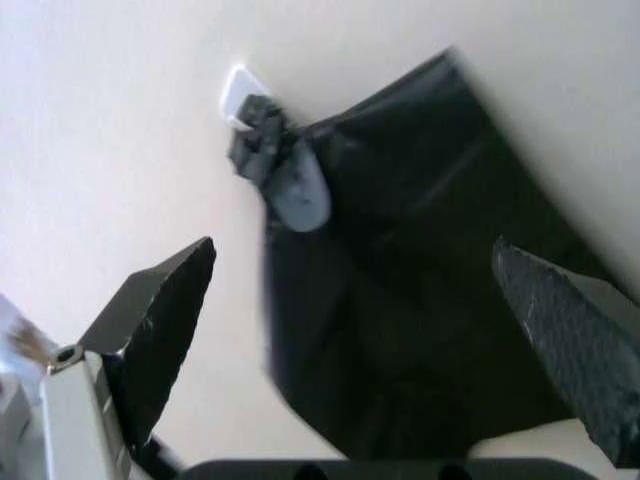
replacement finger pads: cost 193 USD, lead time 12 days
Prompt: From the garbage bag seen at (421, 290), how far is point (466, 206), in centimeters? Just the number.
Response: 8.0

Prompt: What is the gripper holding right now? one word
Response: Nothing

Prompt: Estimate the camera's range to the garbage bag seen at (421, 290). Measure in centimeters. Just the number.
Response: 32.4

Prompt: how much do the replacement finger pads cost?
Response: 193 USD

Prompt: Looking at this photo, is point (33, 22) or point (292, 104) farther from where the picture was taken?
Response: point (33, 22)

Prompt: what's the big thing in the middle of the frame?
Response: It looks like a black plastic bag.

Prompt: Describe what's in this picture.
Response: A blurry wrist-camera view shows a black plastic bag hanging from a hook on a pale wall, with dark gripper fingers at both sides.

